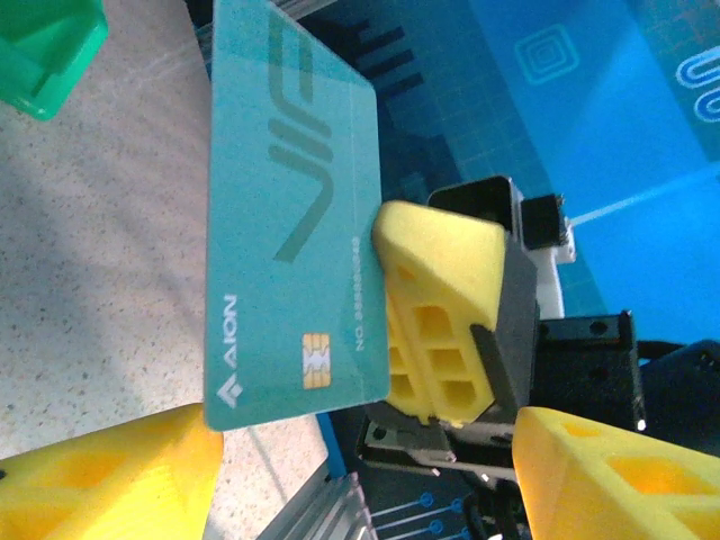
[request] Is the teal VIP card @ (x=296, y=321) right of the gripper or left of it?
[reply] Left.
[request] For the gripper to line up with the teal VIP card, what vertical move in the tool frame is needed?
[reply] Up: 2.4 cm.
